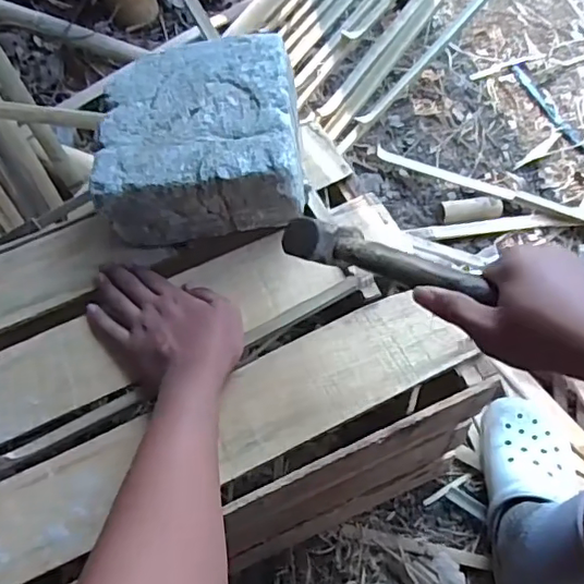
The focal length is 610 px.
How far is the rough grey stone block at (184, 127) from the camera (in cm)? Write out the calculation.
Endpoints: (91, 168), (303, 168)
Real span ≈ 21.7 cm
Apparent span = 303 − 91 = 212 px
Distance from the camera = focal length × real span / apparent span = 610 × 21.7 / 212 = 62.4 cm
